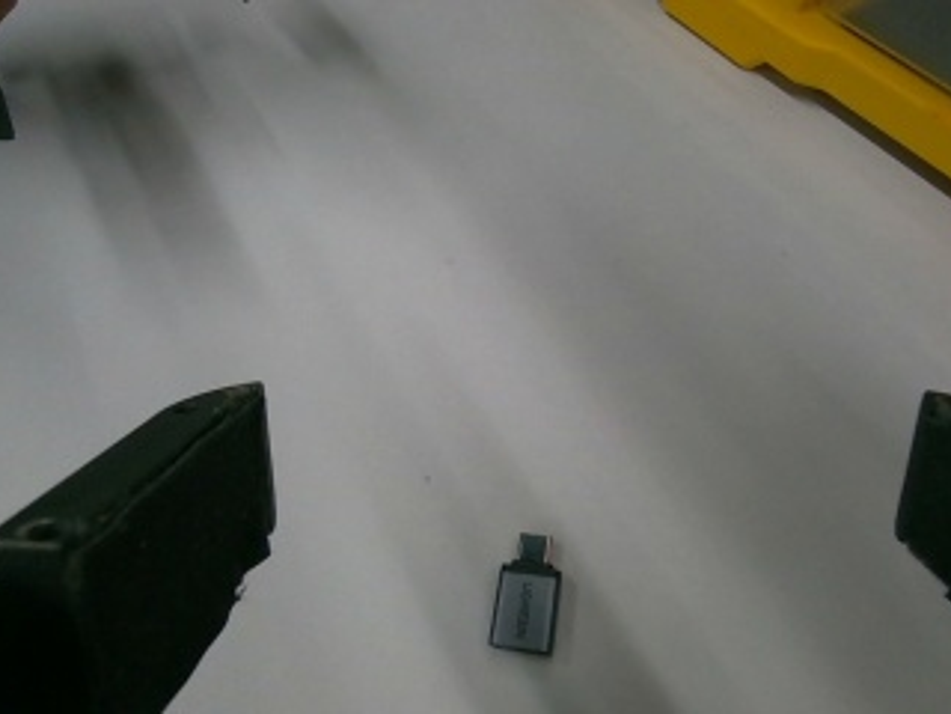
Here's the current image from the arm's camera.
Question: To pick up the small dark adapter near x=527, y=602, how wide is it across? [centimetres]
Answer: It's about 1.4 centimetres across.

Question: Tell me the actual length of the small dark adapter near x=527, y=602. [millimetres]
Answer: Looks like 25 millimetres.

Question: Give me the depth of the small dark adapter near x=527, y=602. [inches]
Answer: Its depth is about 5.8 inches.

